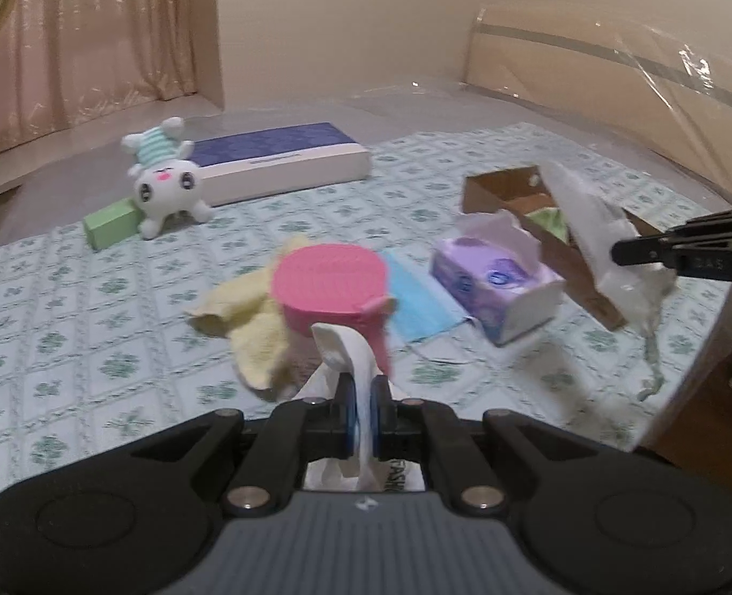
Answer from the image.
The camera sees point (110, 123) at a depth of 1.425 meters.
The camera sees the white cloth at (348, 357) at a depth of 0.132 meters.
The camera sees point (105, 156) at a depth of 0.981 meters.
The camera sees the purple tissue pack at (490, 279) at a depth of 0.415 meters.
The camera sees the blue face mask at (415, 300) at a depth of 0.487 meters.
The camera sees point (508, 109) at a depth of 1.389 meters.
